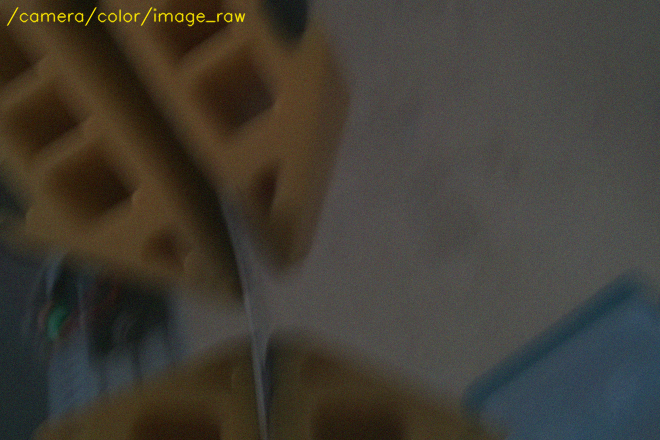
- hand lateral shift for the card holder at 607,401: right 15 centimetres
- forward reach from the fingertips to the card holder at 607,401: 12 centimetres
